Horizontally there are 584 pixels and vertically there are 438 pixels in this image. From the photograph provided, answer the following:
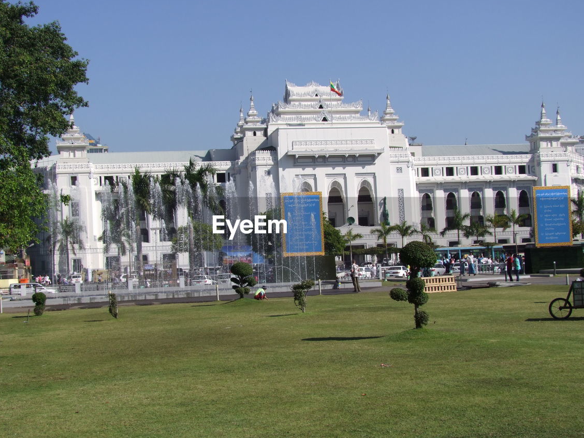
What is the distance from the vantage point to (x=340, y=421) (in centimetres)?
772

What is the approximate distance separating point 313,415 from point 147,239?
73520 mm

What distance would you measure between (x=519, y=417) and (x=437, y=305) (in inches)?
566

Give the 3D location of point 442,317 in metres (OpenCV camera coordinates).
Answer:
(3.69, 2.40, 17.83)

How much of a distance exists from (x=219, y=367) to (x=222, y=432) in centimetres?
414

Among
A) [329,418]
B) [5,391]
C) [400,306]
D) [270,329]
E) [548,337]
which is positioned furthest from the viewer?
[400,306]

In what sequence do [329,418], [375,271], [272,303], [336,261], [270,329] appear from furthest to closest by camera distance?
[336,261], [375,271], [272,303], [270,329], [329,418]

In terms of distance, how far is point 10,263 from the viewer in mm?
70111

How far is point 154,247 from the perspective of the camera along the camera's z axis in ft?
248

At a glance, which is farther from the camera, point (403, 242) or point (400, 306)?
point (403, 242)

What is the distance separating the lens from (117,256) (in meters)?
71.7

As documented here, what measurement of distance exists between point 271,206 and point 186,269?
1079 cm

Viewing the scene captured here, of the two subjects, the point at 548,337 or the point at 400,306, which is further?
the point at 400,306

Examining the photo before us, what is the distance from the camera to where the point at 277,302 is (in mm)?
27308

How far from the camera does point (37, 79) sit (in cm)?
3049

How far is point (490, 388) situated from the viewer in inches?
347

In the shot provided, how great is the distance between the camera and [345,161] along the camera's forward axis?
78.8 metres

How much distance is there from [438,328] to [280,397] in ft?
22.8

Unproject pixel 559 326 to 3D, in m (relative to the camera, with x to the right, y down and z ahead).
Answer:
(5.25, 2.12, 14.31)

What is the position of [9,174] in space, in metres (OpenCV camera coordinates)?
(-10.17, -1.61, 26.31)

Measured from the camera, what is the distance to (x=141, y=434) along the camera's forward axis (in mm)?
7684

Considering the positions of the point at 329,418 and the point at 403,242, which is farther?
the point at 403,242

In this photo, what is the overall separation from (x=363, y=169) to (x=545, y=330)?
65340 mm
